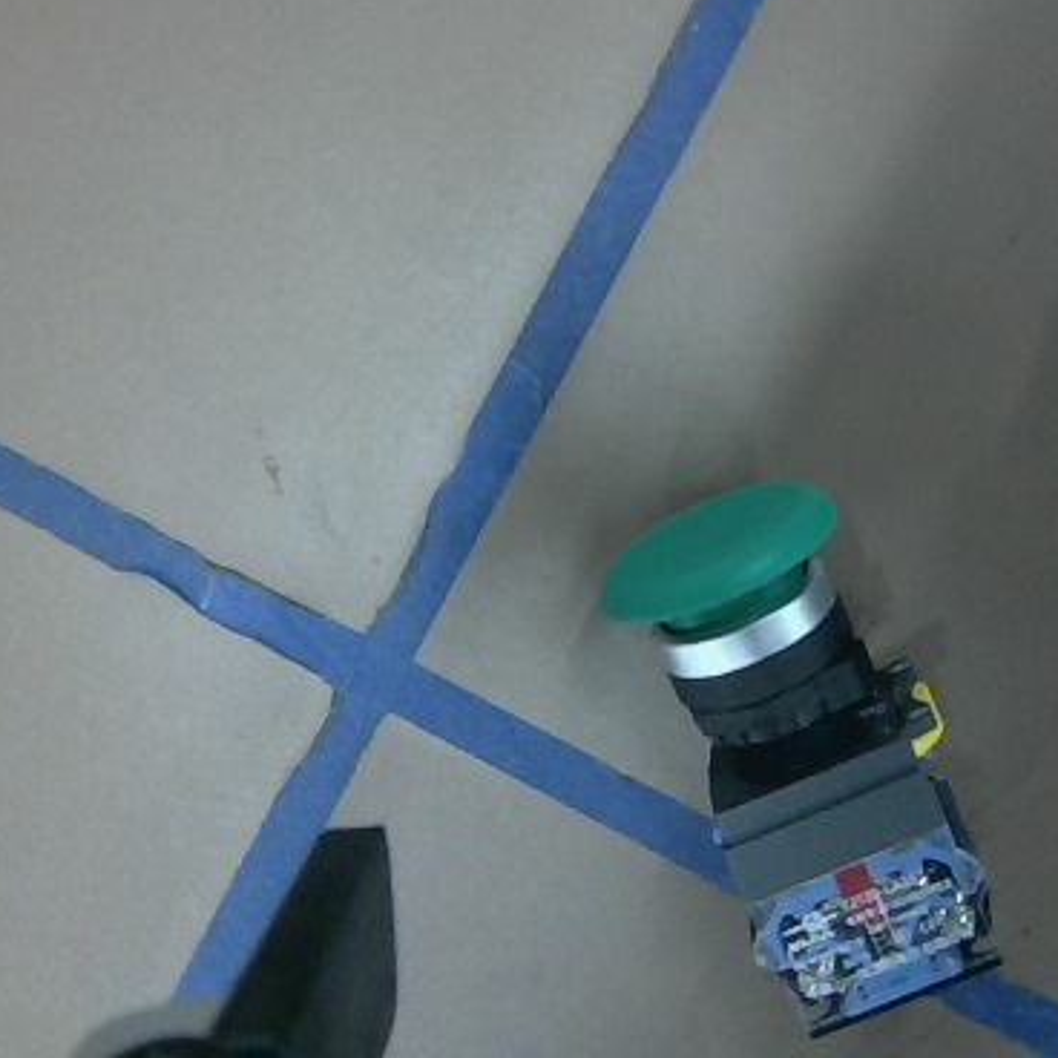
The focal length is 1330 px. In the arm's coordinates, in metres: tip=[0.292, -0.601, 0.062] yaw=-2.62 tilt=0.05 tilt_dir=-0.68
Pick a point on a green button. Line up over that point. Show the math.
Green button: pixel (766, 628)
Going straight down, the gripper lands at: (774, 741)
Gap right in the picture ≈ -0.001 m
Gap up in the picture ≈ 0.019 m
Picture right, in the arm's axes = (cos(yaw), sin(yaw)) = (cos(-2.62), sin(-2.62)) = (-0.867, -0.498)
Picture up, in the arm's axes = (-sin(yaw), cos(yaw)) = (0.498, -0.867)
Move = gap right × picture right + gap up × picture up = -0.001 × (-0.867, -0.498) + 0.019 × (0.498, -0.867) = (0.010, -0.016) m
New position = tip + move = (0.292, -0.601) + (0.010, -0.016) = (0.302, -0.617) m
Length of the move = √(0.010² + (-0.016)²) = 0.019 m
Lined up before moving (within 0.02 m)? 0.019 < 0.02, so yes
